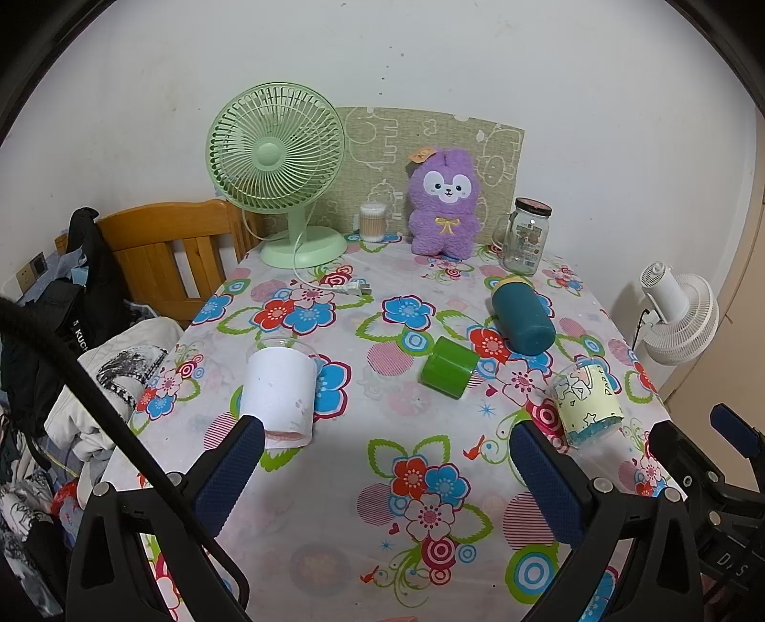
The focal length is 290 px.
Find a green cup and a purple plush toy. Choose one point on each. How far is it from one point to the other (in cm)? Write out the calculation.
Green cup: pixel (447, 370), depth ≈ 27.8 cm
Purple plush toy: pixel (444, 188), depth ≈ 49.2 cm
Difference across the image ≈ 30.9 cm
Depth difference = 49.2 − 27.8 = 21.4 cm
Straight-line distance = √(difference across the image² + depth difference²) = √(30.9² + 21.4²) = 37.6 cm
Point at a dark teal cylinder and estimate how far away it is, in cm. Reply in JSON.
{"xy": [524, 322], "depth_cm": 33.2}
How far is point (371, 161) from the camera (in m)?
0.534
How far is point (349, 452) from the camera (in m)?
0.250
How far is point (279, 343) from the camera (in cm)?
35.4
